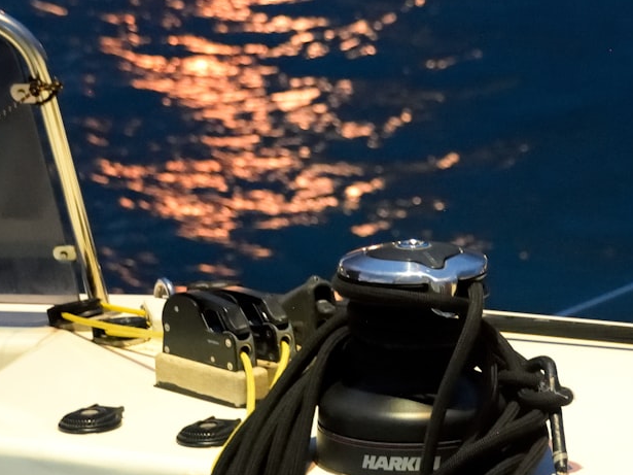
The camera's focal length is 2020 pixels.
<question>How much does the chrome winch top measure along its longest side, in metres?</question>
<answer>The actual length of the chrome winch top is close to 0.14 meters.</answer>
<question>How far does the chrome winch top lie from the point of view of this shot, in metres?</question>
<answer>From the lens, the chrome winch top is about 1.93 meters away.</answer>
